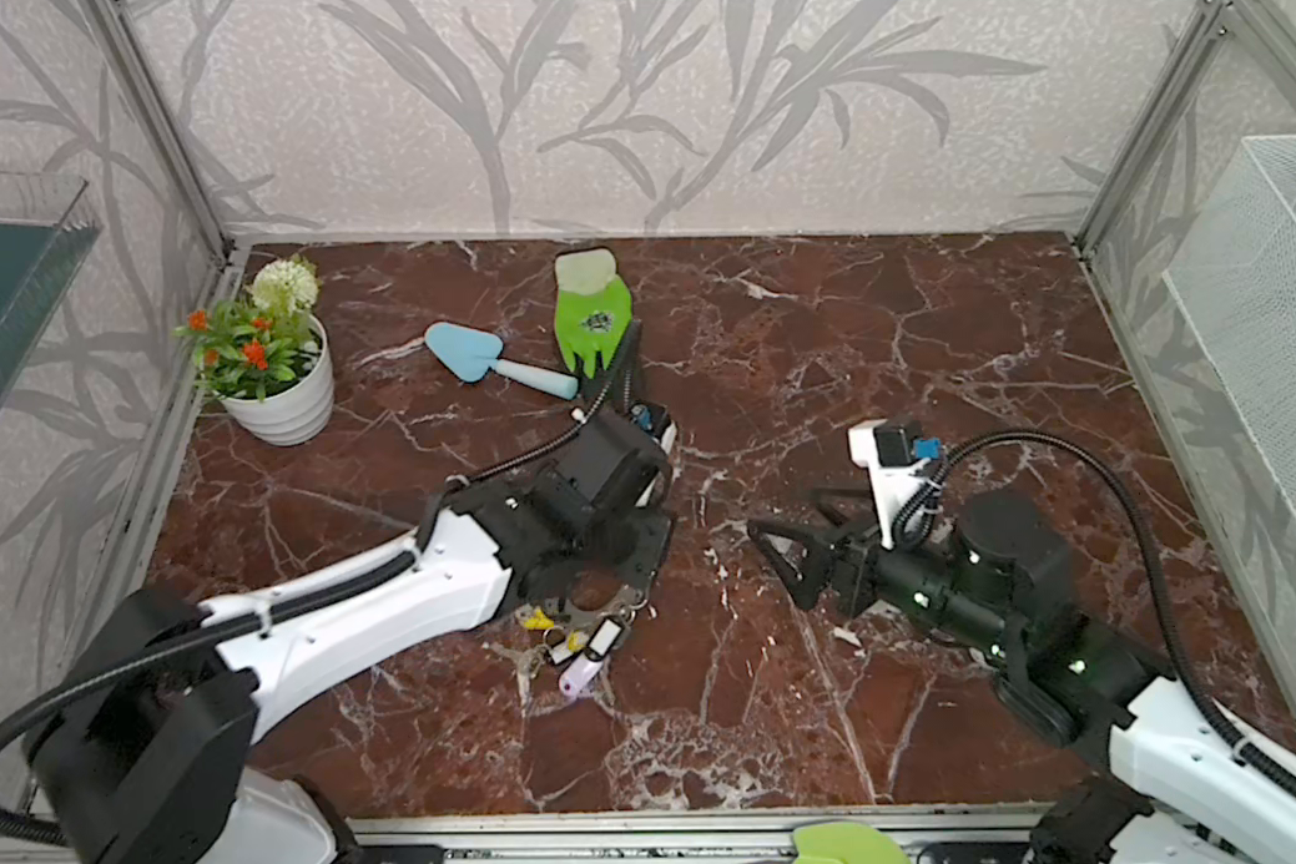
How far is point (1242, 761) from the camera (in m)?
0.513
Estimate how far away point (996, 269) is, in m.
1.206
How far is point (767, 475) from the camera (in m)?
1.007
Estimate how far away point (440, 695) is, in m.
0.858
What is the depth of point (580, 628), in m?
0.860
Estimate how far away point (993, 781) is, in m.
0.815
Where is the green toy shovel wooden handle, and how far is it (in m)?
(856, 860), 0.762 m
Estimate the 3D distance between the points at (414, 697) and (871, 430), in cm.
49.4
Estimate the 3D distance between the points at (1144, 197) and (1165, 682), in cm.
78.6
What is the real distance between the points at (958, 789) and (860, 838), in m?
0.098
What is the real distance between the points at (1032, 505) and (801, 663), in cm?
34.9
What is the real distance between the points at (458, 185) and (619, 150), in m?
0.218
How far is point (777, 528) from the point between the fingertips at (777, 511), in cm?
6.1
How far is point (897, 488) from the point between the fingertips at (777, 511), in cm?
11.4
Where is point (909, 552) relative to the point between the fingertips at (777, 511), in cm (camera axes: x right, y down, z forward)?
8.3, 1.3, -8.5
